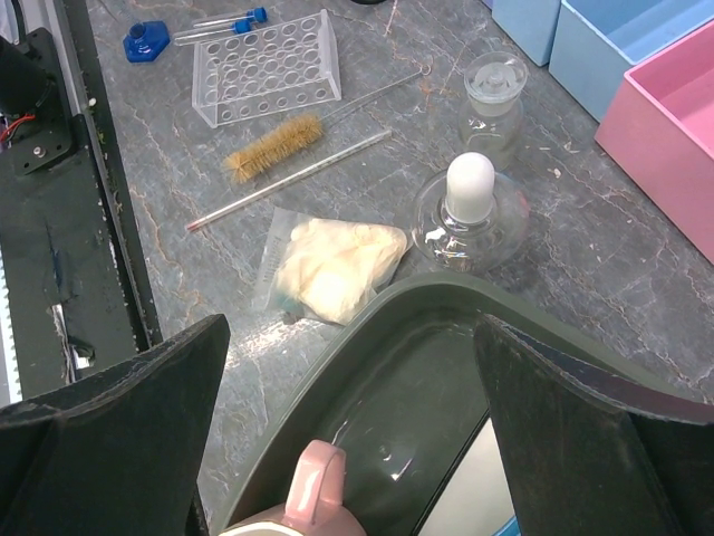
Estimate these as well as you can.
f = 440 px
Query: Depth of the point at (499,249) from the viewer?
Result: approx. 290mm
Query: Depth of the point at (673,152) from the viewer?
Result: approx. 268mm
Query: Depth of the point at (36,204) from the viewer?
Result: approx. 442mm
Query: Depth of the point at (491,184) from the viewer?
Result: approx. 247mm
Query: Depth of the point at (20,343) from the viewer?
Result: approx. 394mm
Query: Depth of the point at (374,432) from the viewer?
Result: approx. 309mm
